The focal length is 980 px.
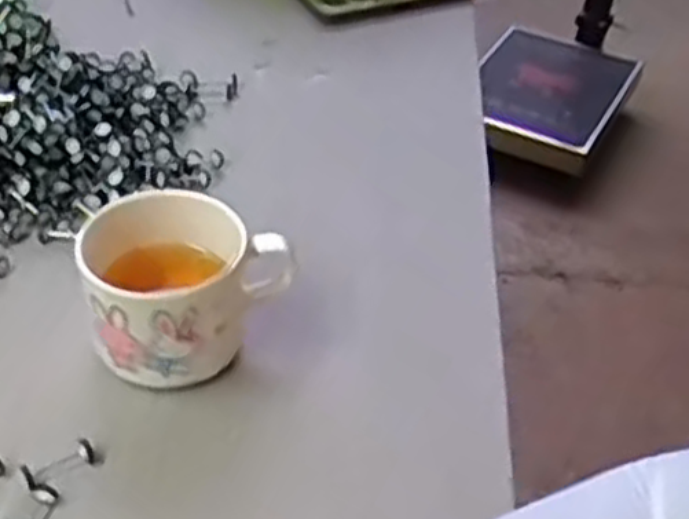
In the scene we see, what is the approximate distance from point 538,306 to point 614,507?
1211 mm

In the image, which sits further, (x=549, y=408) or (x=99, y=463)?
(x=549, y=408)

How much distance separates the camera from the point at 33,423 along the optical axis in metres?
0.43

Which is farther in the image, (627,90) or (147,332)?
(627,90)

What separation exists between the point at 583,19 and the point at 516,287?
65.9 cm

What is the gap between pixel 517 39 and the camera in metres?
1.80

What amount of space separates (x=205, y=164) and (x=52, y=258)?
0.11 meters

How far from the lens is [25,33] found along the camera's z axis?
21.91 inches

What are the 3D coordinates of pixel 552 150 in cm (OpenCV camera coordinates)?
(36.7, -19.2, 174.7)

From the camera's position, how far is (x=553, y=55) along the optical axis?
1.96 meters

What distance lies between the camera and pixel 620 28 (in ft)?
6.73

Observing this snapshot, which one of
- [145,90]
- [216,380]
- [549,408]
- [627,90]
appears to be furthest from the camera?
[627,90]

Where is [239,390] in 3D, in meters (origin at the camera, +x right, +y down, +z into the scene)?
(-0.049, 0.062, 0.463)

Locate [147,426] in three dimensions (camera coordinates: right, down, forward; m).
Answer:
(-0.088, 0.074, 0.435)

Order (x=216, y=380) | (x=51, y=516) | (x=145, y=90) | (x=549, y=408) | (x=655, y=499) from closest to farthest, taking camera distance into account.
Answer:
(x=655, y=499), (x=51, y=516), (x=216, y=380), (x=145, y=90), (x=549, y=408)

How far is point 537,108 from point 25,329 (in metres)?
1.46

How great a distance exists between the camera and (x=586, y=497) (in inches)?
13.80

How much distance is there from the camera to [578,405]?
1.42 m

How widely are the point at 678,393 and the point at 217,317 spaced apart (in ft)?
4.03

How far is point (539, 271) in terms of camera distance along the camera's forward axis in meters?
1.58

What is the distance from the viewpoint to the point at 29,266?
0.51 meters

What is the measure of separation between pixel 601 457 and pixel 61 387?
1.06 meters

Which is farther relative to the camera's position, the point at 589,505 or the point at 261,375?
the point at 261,375
